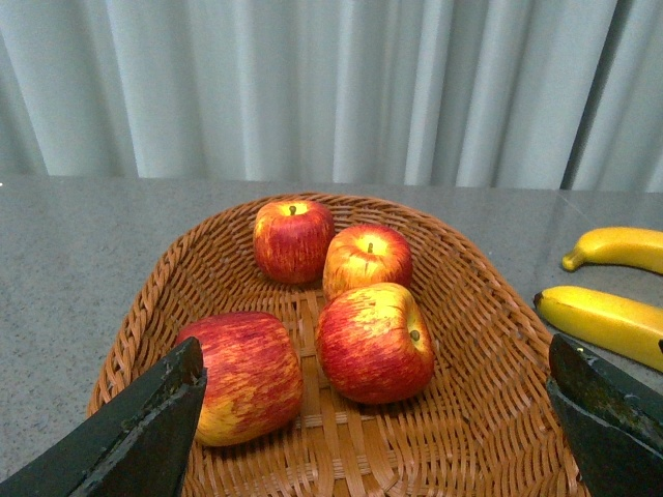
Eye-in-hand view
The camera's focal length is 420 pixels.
Is the wicker basket @ (488, 268) leftwards compared to the claw?
no

if the hand moves 4 in straight ahead, does it still fall short of the wicker basket @ (488, 268)
yes

